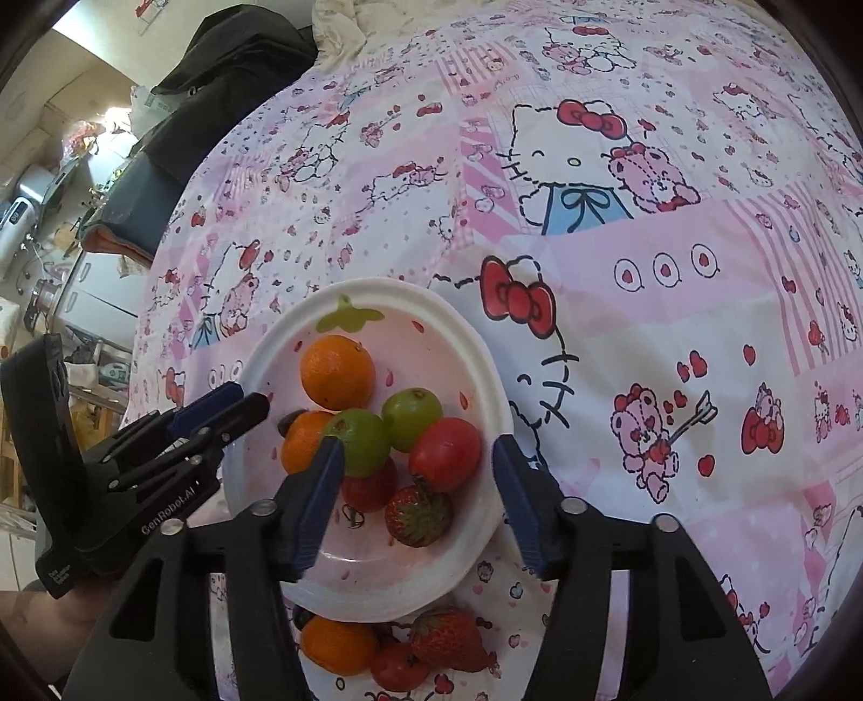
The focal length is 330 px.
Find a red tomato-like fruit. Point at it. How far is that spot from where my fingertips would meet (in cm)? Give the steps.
Where the fingertips would meet: at (420, 450), depth ≈ 12.9 cm
Red tomato-like fruit: at (445, 456), depth ≈ 13.3 cm
Ahead = object depth - fingertip depth = 13.3 - 12.9 = 0.4 cm
Right of the fingertips ≈ 1.0 cm
Down from the fingertips ≈ 0.4 cm
Distance = √(ahead² + right² + down²) = √(0.4² + 1.0² + 0.4²) = 1.1 cm
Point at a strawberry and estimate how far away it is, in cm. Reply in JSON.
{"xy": [418, 517], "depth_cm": 13.2}
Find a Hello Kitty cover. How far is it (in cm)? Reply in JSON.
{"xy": [630, 188], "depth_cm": 13.8}
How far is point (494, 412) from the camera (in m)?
0.14
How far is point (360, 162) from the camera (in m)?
0.27
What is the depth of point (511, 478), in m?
0.09
